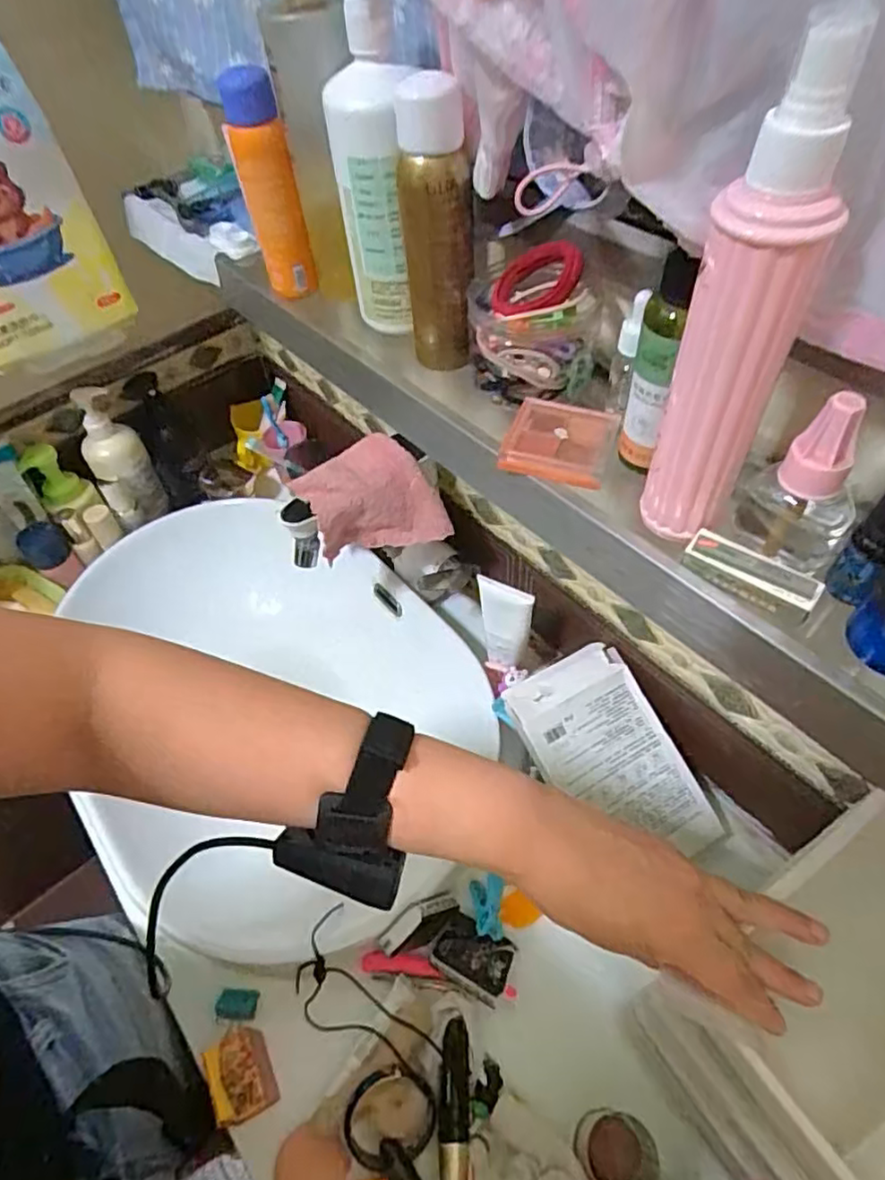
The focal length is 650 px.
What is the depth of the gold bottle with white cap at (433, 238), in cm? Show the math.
Edges: (426, 71), (448, 371)
True span ≈ 19.2 cm
Span in the image = sqrt((448 - 426)^2 + (371 - 71)^2) = 301 px
Distance from the camera = focal length * true span / span in the image = 650 * 19.2 / 301 = 41.5 cm
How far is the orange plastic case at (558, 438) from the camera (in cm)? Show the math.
Edges: (506, 432), (609, 453)
True span ≈ 6.4 cm
Span in the image = sqrt((609 - 506)^2 + (453 - 432)^2) = 105 px
Distance from the camera = focal length * true span / span in the image = 650 * 6.4 / 105 = 39.6 cm
